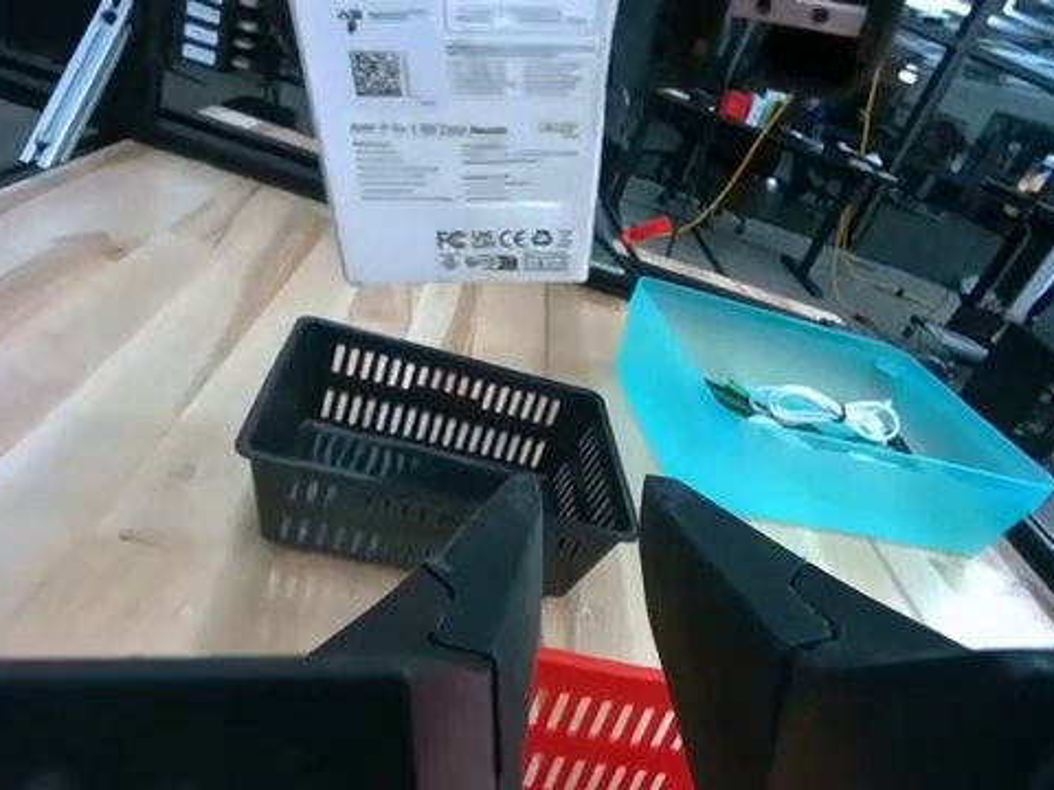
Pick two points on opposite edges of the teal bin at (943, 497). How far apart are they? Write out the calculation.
Real span ≈ 27.9 cm
Edge pixels: (619, 376), (1050, 493)
Apparent span = √((1050 - 619)² + (493 - 376)²) = 447 px
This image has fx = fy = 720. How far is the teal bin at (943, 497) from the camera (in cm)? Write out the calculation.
Distance = focal length · real span / apparent span = 720 · 27.9 / 447 = 44.9 cm
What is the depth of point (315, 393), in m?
0.351
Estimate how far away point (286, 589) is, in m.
0.271
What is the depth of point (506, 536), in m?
0.083
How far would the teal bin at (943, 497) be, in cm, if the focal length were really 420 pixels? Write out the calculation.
Distance = focal length · real span / apparent span = 420 · 27.9 / 447 = 26.2 cm
